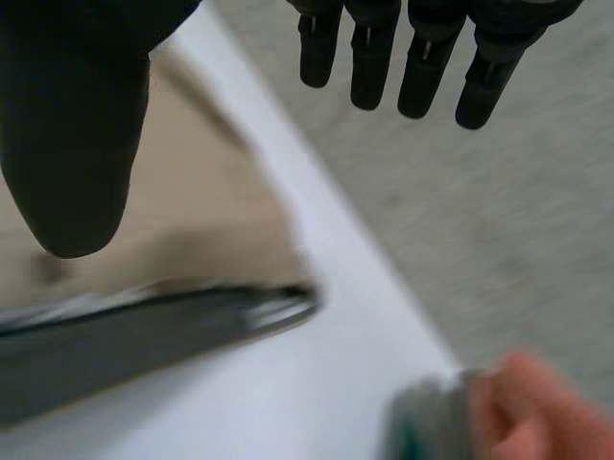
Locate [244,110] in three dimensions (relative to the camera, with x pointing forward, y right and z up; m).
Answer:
(0.546, -0.086, 0.168)

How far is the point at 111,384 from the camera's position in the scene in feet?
0.663

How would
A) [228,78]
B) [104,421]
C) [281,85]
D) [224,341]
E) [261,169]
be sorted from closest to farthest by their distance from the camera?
[104,421], [224,341], [261,169], [228,78], [281,85]

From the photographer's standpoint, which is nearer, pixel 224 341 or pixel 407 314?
pixel 224 341

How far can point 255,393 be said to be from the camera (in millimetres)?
272

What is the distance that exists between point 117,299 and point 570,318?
585 mm

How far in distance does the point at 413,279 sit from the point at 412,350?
0.506ft

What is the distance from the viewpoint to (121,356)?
21.2 centimetres

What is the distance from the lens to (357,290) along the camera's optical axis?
1.576ft

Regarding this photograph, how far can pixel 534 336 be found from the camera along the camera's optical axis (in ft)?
1.826

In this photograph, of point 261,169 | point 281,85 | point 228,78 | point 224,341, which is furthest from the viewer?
point 281,85

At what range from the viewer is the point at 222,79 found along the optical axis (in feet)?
1.811

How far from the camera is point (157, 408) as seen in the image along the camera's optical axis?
0.709 feet

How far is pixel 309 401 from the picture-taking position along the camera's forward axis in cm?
30.7

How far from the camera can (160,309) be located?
24.7cm

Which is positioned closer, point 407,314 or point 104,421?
point 104,421

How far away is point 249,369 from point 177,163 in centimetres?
19.6

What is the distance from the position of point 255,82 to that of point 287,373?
1.704 ft

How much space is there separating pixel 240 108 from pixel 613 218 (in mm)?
526

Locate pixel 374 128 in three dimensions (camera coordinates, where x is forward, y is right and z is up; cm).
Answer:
(62.7, 11.8, 16.3)

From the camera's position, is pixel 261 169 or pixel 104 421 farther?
pixel 261 169

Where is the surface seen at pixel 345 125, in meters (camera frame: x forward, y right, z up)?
(0.650, 0.072, 0.175)

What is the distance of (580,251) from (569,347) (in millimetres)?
141
